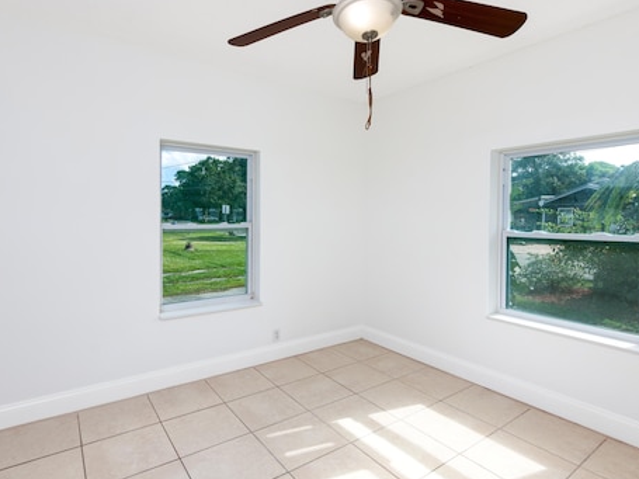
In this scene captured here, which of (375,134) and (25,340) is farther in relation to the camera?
(375,134)

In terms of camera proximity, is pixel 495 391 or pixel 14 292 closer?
pixel 14 292

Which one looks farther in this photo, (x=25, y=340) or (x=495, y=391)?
(x=495, y=391)

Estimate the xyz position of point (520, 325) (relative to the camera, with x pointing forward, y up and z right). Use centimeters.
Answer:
(287, -63, 149)

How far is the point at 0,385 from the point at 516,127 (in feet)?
12.9

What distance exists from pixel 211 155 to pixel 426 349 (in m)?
2.61

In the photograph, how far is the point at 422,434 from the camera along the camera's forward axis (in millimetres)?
2420

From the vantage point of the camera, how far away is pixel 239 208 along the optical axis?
11.3ft

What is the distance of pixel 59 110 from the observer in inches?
97.6

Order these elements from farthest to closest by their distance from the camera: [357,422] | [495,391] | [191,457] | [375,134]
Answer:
[375,134], [495,391], [357,422], [191,457]

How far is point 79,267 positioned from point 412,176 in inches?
113

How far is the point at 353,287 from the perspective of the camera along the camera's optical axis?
4147 mm

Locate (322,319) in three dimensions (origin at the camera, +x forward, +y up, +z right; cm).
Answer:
(391, -81, 2)

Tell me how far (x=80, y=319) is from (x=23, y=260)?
534 mm

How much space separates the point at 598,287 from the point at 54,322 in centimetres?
368

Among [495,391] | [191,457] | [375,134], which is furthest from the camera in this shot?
[375,134]

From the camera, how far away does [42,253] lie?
2475 mm

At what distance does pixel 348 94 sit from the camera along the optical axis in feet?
12.5

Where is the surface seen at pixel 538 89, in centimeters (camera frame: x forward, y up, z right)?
(270, 107, 156)

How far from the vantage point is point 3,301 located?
7.77ft

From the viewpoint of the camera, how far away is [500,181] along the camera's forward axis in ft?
10.1

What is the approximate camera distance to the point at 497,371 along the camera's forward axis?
3016 millimetres

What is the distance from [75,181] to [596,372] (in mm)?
3676
